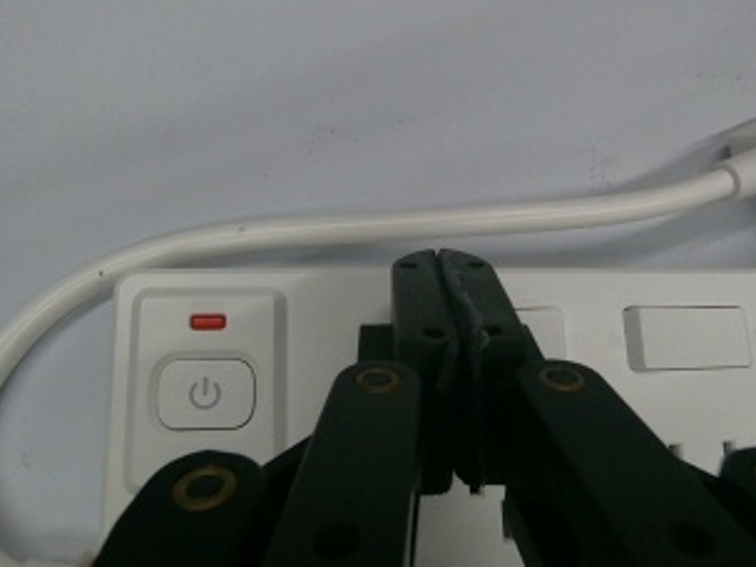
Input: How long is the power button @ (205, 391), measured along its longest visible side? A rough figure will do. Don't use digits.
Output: two centimetres
